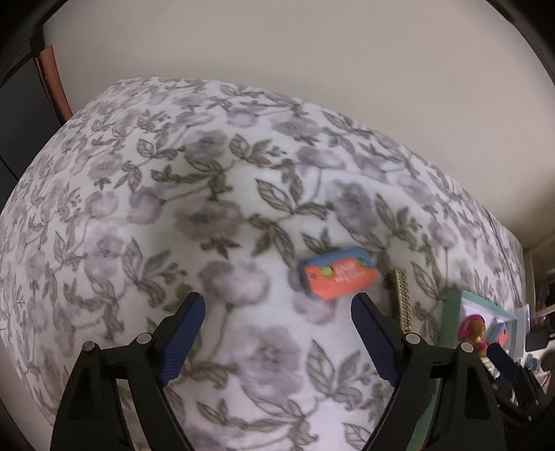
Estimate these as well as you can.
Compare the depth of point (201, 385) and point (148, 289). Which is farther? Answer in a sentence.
I'd go with point (148, 289).
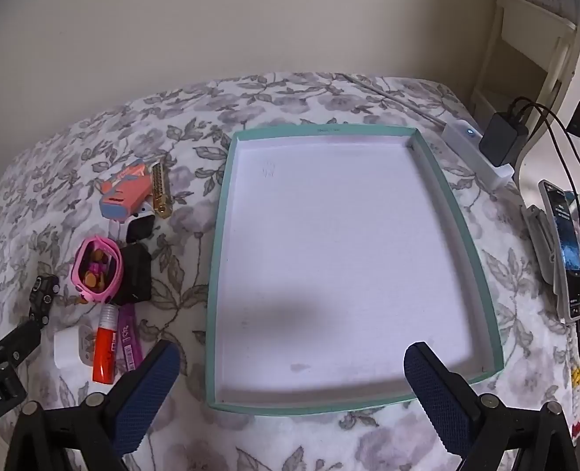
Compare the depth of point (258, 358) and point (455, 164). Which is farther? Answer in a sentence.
I'd go with point (455, 164).
